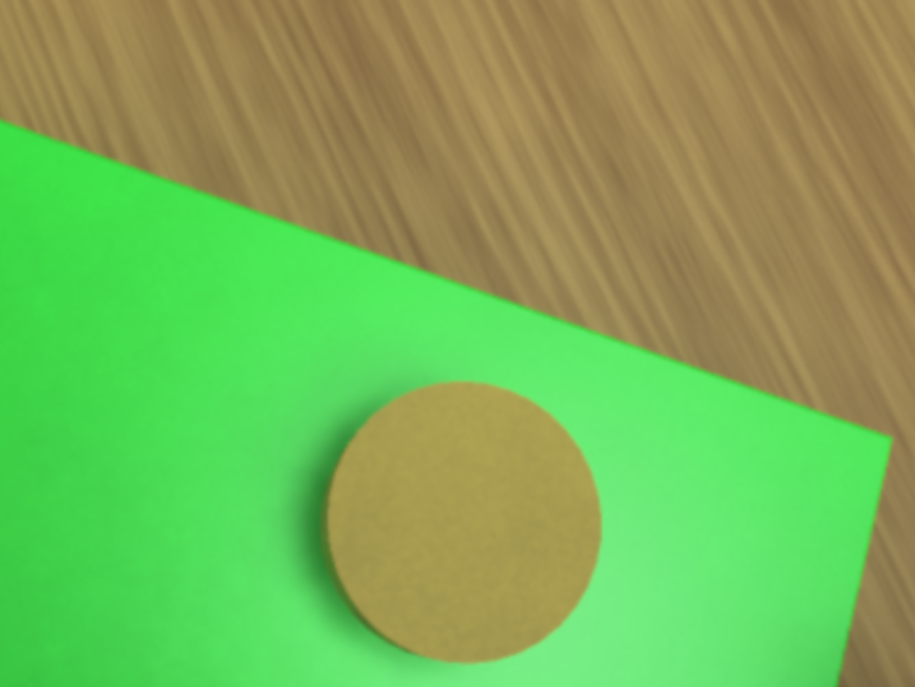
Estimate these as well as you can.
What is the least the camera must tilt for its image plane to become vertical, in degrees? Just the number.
75
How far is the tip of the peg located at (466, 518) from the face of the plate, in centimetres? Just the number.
1.1
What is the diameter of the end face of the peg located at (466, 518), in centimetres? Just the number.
2.9
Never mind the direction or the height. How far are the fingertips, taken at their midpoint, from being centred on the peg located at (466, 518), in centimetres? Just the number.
3.5
